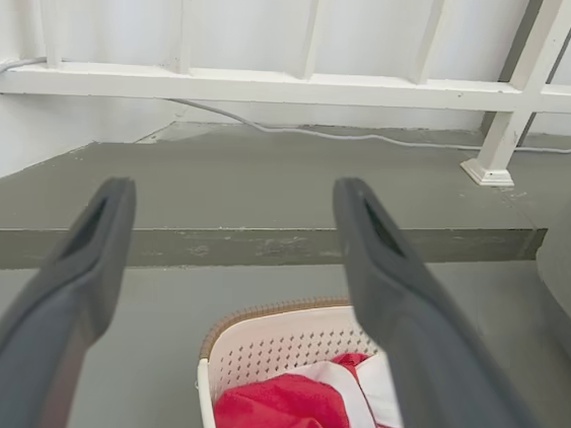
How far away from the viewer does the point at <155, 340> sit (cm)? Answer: 66.5
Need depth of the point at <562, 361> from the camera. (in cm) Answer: 74.6
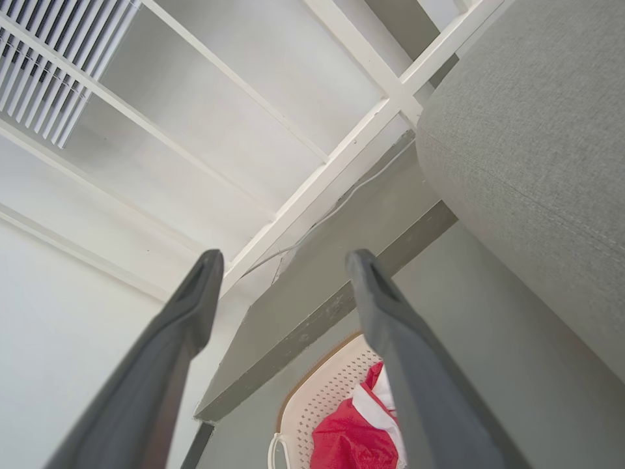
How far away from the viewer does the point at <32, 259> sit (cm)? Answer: 72.5
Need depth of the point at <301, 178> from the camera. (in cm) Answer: 102.6
